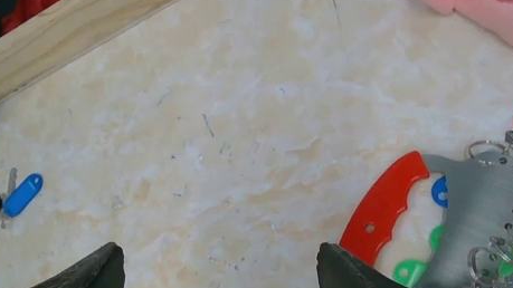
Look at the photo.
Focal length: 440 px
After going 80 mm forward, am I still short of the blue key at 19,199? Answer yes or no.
Yes.

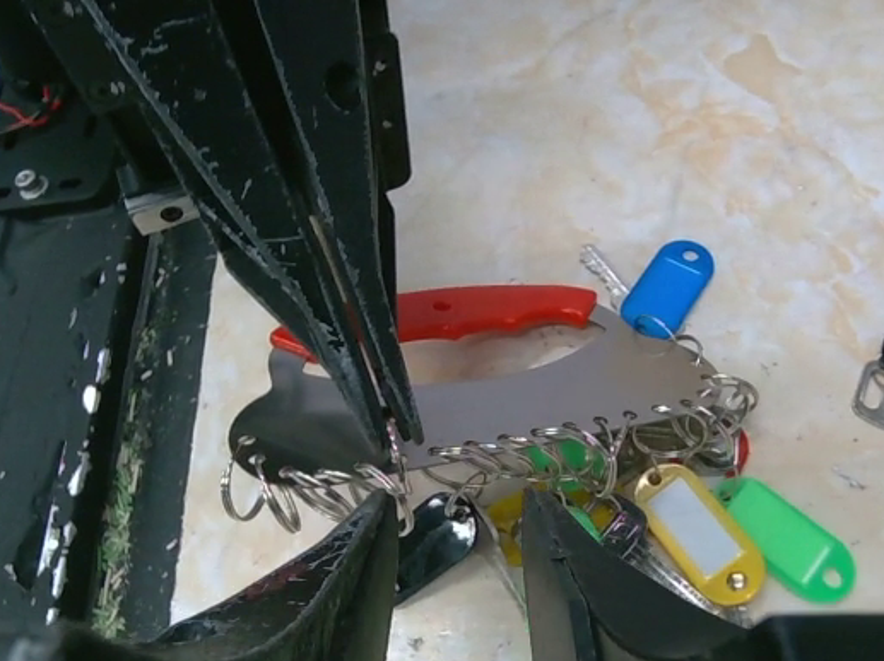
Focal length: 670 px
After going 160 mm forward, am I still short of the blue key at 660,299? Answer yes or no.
No.

